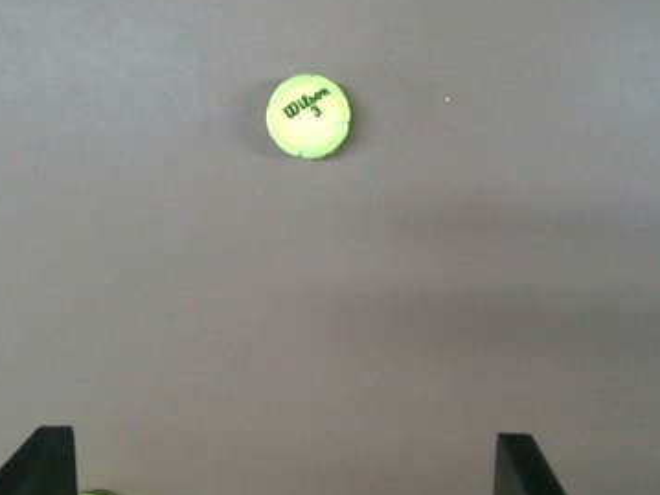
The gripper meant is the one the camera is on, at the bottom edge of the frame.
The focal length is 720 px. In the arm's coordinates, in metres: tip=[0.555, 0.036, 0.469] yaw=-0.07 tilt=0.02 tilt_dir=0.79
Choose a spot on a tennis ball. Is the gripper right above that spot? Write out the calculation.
Tennis ball: pixel (307, 116)
Where the gripper would land: (312, 235)
Error right in the picture ~ 0.000 m
Error up in the picture ~ 0.102 m
Picture right, in the arm's axes = (cos(yaw), sin(yaw)) = (cos(-0.07), sin(-0.07)) = (0.998, -0.070)
Picture up, in the arm's axes = (-sin(yaw), cos(yaw)) = (0.070, 0.998)
Move = error right * picture right + error up * picture up = 0.000 * (0.998, -0.070) + 0.102 * (0.070, 0.998) = (0.007, 0.102) m
New position = tip + move = (0.555, 0.036) + (0.007, 0.102) = (0.562, 0.138) m
Length of the move = sqrt(0.007**2 + 0.102**2) = 0.102 m
Lined up (within 0.02 m)? 0.102 >= 0.02, so no
